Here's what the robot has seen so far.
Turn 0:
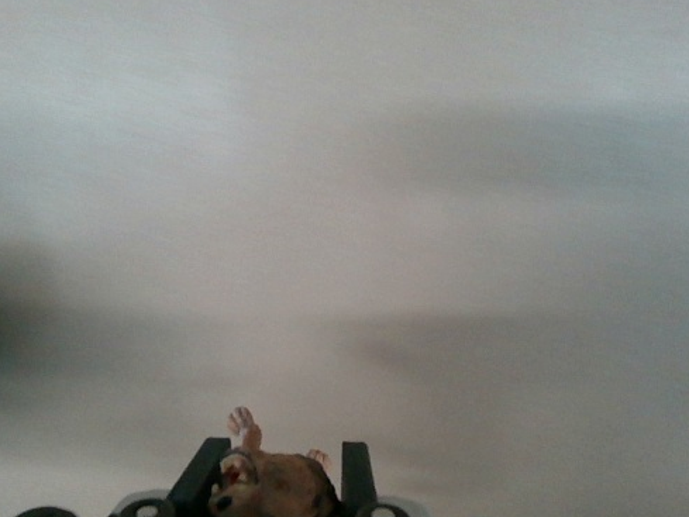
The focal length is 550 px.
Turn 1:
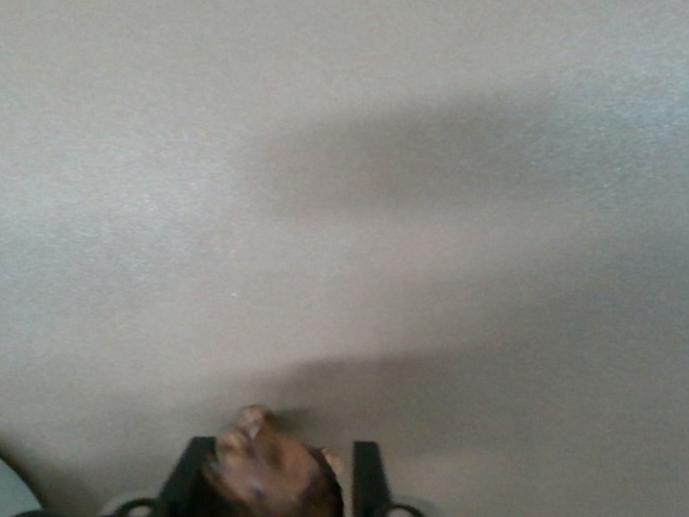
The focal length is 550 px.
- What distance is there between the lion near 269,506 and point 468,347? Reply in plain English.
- The estimated distance from point 468,347 to the lion near 269,506 is 9.2 centimetres.
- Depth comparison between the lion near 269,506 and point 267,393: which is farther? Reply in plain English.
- Between the lion near 269,506 and point 267,393, the one lying at greater depth is point 267,393.
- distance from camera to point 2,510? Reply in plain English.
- The camera sees point 2,510 at a depth of 17.7 centimetres.
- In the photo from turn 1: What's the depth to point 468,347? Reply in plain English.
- Relative to the camera, point 468,347 sits at a depth of 18.8 centimetres.
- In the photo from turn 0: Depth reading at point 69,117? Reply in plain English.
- Seen from the camera, point 69,117 lies at a depth of 24.2 centimetres.
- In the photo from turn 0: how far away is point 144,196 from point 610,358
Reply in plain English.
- The estimated distance from point 144,196 to point 610,358 is 23.5 centimetres.
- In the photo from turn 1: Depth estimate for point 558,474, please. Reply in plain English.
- The depth of point 558,474 is 19.4 centimetres.
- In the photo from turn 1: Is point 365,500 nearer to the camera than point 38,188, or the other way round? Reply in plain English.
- Of point 38,188 and point 365,500, nearest the camera position is point 365,500.
